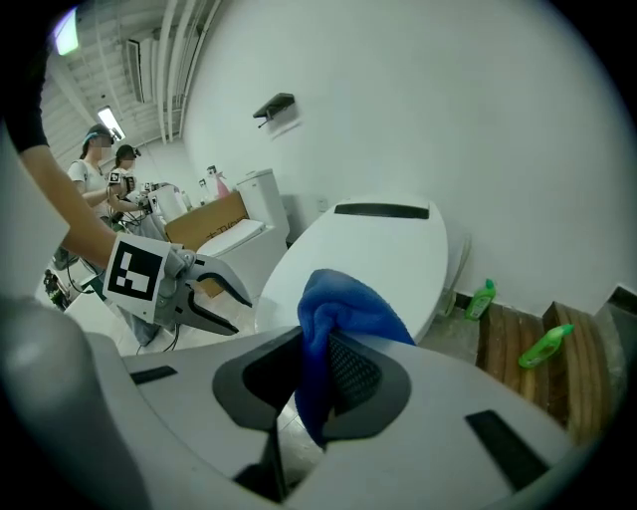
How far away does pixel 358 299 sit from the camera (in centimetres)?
9.5

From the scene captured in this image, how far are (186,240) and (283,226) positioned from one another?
2.296 feet

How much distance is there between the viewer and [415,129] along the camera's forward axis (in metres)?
0.388

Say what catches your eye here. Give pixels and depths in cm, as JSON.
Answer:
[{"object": "cloth", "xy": [343, 302], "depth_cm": 9.7}]

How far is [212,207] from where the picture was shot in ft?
3.048

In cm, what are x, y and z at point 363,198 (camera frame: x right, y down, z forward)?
(17.3, -20.9, 52.5)

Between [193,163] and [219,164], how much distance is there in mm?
2159

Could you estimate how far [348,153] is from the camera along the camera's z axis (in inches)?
24.08

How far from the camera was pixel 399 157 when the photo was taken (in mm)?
485

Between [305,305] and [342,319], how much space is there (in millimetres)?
27

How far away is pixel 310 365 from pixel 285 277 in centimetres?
27.7

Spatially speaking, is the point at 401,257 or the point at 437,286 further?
the point at 401,257

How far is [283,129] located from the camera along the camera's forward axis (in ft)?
2.470

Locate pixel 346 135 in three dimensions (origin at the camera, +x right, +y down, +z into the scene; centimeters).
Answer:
(13.3, -53.6, 56.6)

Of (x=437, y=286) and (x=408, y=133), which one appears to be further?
(x=408, y=133)

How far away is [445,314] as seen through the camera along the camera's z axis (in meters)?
0.561

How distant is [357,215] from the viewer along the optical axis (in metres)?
0.465
